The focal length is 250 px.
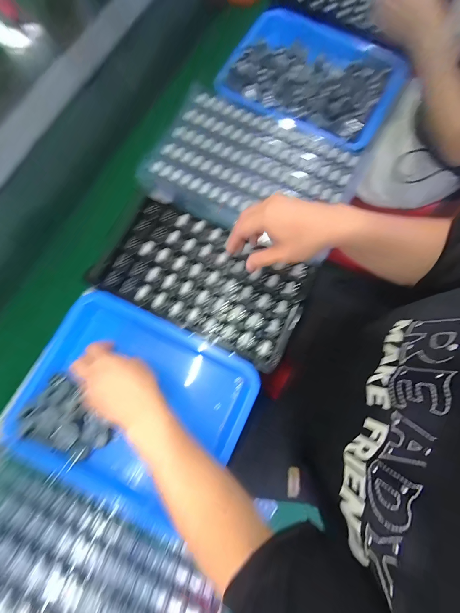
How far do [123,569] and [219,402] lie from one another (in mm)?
222

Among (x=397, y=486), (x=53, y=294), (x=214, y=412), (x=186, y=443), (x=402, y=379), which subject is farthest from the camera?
(x=53, y=294)

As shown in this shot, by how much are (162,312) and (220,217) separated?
19.8 centimetres

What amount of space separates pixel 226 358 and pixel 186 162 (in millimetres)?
362

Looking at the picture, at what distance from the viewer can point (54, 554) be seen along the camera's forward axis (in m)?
0.28

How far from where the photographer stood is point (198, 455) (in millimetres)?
326

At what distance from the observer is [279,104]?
0.50 meters

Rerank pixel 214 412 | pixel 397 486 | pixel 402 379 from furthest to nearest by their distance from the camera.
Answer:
pixel 214 412
pixel 402 379
pixel 397 486

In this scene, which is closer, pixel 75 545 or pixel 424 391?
pixel 424 391

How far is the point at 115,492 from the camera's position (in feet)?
1.24

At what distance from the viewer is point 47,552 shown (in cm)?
27.6

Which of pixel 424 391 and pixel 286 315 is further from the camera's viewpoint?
pixel 286 315

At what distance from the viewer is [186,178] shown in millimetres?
456

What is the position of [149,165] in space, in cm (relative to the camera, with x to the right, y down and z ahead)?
(-14.7, -25.7, 46.3)

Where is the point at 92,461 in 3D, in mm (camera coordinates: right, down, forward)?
(-217, 244, 401)

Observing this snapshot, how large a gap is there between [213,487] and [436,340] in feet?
0.98

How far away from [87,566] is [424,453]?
1.214 feet

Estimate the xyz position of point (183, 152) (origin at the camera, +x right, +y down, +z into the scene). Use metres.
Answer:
(-0.087, -0.286, 0.471)

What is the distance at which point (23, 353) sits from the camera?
2.107 ft

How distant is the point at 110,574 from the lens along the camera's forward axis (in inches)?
11.13

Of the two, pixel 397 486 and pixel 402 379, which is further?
pixel 402 379

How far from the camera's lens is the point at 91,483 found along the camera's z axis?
37.5cm

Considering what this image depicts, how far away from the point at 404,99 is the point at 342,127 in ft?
1.09
